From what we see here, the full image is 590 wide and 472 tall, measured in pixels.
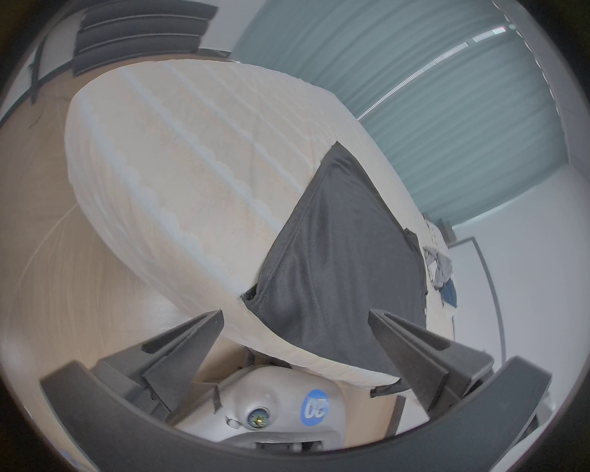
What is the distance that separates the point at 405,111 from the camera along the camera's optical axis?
1.01 metres

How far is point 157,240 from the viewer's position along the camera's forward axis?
0.379 feet

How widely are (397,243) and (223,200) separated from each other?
44.3 centimetres

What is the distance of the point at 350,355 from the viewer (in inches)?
7.01

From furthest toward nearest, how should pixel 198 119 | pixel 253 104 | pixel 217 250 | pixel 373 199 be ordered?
pixel 373 199 > pixel 253 104 > pixel 198 119 > pixel 217 250

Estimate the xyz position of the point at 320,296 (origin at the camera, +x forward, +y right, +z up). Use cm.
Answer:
(17.0, 2.9, -6.8)

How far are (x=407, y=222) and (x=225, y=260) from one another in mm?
810

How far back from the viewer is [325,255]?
0.648 ft

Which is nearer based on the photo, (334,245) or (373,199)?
(334,245)

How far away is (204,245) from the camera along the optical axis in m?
0.13

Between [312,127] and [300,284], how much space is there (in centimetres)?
37.6

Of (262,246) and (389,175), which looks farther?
(389,175)

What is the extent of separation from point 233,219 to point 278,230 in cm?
5.0

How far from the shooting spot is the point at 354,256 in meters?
0.24

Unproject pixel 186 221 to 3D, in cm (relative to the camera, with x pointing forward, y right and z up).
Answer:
(12.0, -9.3, 1.3)

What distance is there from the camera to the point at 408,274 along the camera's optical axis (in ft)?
1.29

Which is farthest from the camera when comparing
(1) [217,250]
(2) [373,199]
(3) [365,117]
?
(3) [365,117]

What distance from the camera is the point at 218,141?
0.531ft

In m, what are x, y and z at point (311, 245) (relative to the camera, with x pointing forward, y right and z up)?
(0.189, 0.020, -0.011)

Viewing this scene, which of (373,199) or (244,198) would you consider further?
(373,199)

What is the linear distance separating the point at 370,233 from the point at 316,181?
15.6 centimetres

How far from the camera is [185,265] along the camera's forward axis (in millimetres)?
123

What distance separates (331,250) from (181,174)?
192mm
